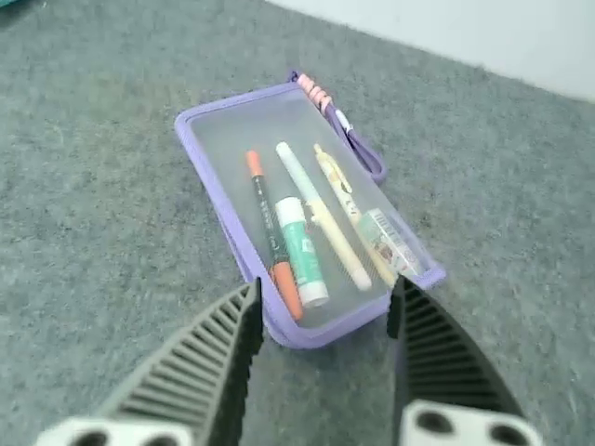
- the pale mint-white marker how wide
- 20 mm.
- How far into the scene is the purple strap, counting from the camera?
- 382 mm.
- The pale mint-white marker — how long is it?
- 89 mm.
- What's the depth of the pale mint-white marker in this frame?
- 299 mm.
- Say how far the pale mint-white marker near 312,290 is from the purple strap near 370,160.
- 145 mm.
